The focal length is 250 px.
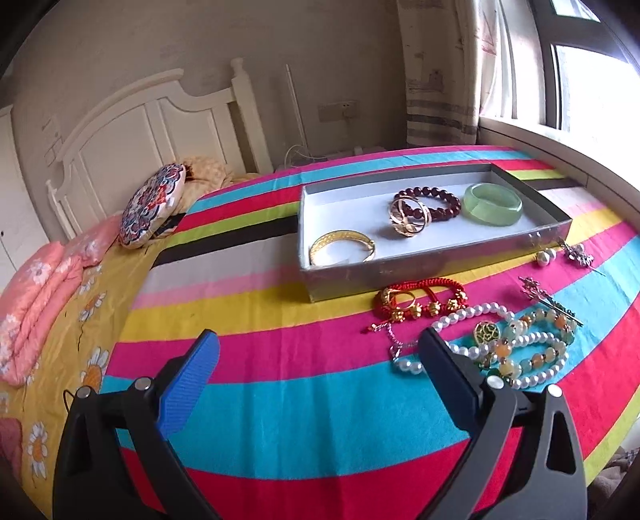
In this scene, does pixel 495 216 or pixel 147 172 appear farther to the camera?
pixel 147 172

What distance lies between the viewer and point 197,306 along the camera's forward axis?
0.21 m

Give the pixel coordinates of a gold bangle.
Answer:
(342, 248)

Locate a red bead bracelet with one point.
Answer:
[430,200]

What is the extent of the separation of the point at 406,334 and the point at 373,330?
0.02 m

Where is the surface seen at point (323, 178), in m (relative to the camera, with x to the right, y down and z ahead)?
(0.007, -0.147, 0.410)

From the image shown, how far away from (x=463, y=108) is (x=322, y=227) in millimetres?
681

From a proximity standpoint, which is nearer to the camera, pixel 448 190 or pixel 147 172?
pixel 448 190

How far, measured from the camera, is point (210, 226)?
35.0 cm

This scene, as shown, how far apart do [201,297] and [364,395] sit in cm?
18.0

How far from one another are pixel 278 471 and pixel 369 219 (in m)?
0.25

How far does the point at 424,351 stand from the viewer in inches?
3.94

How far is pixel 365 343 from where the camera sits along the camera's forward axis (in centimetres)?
15.6

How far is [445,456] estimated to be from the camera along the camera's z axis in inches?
3.41

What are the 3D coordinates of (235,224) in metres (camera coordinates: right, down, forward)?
(-0.119, -0.056, 0.337)

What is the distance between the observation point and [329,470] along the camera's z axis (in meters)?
0.10

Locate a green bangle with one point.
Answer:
(494,204)

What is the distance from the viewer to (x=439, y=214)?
0.24m

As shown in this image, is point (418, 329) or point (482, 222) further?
point (482, 222)

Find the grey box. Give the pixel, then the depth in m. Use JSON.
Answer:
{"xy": [436, 264], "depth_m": 0.175}

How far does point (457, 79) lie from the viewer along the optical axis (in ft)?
1.82
